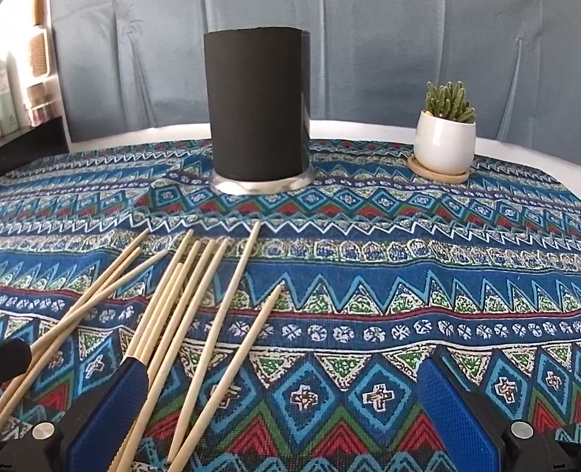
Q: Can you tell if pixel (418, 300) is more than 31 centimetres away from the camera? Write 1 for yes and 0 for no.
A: 0
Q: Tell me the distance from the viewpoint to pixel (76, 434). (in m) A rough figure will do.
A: 0.06 metres
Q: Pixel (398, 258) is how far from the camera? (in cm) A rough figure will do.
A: 24 centimetres
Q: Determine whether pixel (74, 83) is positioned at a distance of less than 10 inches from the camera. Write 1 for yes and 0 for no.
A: 0
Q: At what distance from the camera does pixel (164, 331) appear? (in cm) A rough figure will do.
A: 18 centimetres
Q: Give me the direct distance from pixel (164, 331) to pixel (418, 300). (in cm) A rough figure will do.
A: 15 centimetres
